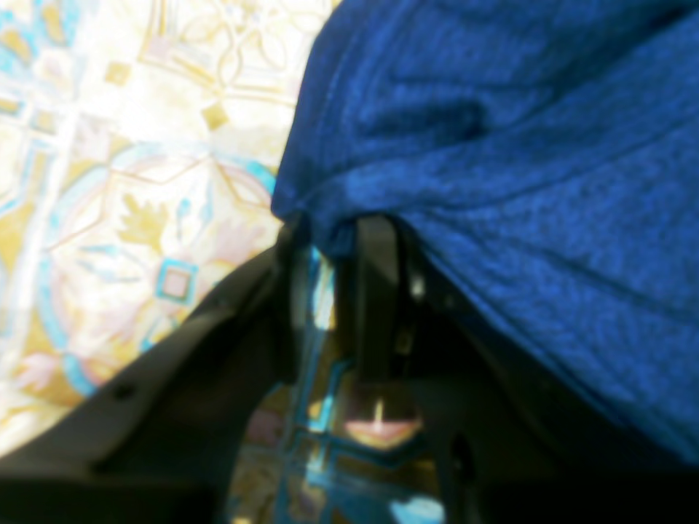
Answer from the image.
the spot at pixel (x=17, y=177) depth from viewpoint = 4.8 inches.
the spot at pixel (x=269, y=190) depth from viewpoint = 4.9 inches.
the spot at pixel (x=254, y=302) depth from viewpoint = 3.3 inches.
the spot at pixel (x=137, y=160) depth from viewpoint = 4.9 inches.
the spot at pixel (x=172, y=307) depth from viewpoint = 4.9 inches.
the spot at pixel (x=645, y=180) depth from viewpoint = 4.8 inches.
